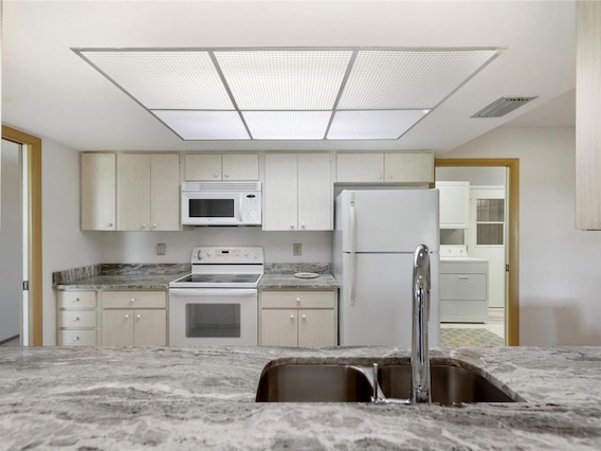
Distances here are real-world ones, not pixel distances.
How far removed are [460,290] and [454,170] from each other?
1782 mm

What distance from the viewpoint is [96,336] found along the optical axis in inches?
111

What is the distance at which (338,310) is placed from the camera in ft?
9.49

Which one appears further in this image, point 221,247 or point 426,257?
point 221,247

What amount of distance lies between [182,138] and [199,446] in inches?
96.4

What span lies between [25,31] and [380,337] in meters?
2.75

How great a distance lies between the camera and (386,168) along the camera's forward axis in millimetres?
3168

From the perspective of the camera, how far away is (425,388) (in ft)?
3.14

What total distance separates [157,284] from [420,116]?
2.46 meters

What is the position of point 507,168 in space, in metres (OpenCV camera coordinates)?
(2.11, -0.58, 3.50)

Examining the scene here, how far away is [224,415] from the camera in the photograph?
75 cm

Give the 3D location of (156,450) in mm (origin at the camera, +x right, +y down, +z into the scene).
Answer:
(-272, 423, 620)

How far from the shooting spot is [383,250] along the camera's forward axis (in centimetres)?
271

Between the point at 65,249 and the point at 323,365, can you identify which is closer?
the point at 323,365

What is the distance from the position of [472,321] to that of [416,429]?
455 centimetres

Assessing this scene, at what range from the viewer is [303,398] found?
1168 millimetres

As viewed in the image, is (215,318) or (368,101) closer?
(368,101)

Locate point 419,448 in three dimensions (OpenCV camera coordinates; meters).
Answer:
(0.23, 0.43, 0.65)

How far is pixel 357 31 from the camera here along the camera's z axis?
126cm

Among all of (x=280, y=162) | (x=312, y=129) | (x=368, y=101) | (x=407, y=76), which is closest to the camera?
(x=407, y=76)

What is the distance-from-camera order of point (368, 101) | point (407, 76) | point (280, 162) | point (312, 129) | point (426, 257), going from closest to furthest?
point (426, 257), point (407, 76), point (368, 101), point (312, 129), point (280, 162)

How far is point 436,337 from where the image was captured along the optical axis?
2.73 metres

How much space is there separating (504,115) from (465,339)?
2814 mm
